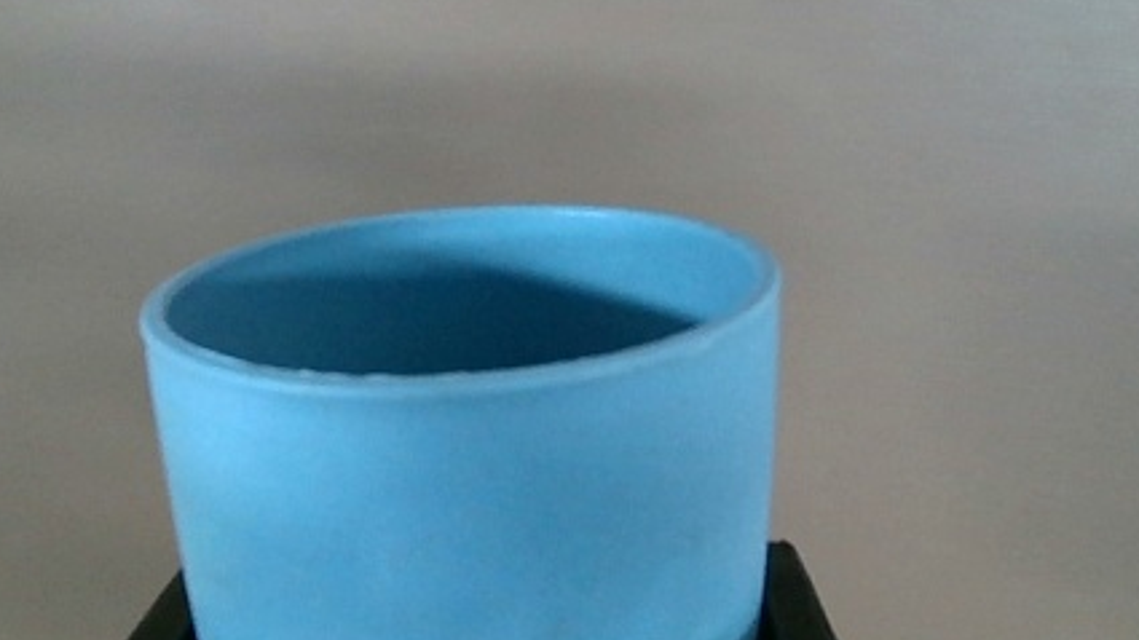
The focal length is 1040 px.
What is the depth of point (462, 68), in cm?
37.7
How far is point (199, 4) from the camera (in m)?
0.394
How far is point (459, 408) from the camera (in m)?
0.106
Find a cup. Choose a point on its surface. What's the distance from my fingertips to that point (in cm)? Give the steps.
Where the fingertips would meet: pixel (495, 576), depth ≈ 16.4 cm
Cup: pixel (464, 437), depth ≈ 10.7 cm
Ahead = object depth - fingertip depth = 10.7 - 16.4 = -5.7 cm
Right of the fingertips ≈ 0.1 cm
Down from the fingertips ≈ -3.5 cm
Total distance = sqrt(ahead^2 + right^2 + down^2) = sqrt((-5.7)^2 + 0.1^2 + (-3.5)^2) = 6.7 cm
